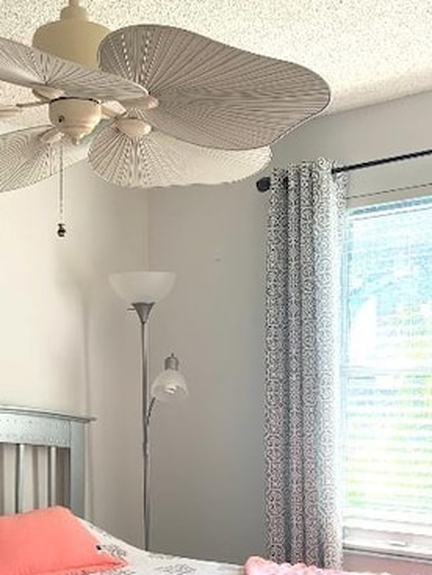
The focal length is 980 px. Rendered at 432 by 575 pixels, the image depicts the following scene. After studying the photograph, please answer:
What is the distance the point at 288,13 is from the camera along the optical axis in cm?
322

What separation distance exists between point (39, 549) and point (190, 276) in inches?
70.8

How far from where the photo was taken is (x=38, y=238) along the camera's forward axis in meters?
4.39

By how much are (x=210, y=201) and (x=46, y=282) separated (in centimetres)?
88

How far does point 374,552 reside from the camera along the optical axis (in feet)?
13.1

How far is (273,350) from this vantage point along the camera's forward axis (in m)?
4.21

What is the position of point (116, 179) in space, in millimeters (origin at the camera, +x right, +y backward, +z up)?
(-285, -2826, 304)

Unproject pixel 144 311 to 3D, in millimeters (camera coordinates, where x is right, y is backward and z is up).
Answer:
(-322, -4419, -108)

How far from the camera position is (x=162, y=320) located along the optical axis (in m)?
4.83

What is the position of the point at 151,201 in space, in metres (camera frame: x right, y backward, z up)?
(-0.33, -4.96, 0.42)

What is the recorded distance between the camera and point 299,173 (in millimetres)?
4240

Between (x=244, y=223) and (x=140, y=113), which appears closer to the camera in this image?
(x=140, y=113)

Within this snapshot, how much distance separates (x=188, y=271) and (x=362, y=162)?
100cm

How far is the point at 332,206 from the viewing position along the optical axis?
416cm

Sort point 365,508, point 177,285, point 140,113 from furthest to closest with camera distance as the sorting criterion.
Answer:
point 177,285 → point 365,508 → point 140,113

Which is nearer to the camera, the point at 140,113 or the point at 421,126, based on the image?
the point at 140,113

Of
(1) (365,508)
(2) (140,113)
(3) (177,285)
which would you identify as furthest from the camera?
(3) (177,285)

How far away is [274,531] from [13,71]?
102 inches

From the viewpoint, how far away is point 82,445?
4343 millimetres

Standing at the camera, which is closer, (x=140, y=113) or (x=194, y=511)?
(x=140, y=113)

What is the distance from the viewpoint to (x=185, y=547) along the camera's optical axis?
462 centimetres

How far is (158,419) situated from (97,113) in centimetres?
264

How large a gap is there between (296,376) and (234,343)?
1.66ft
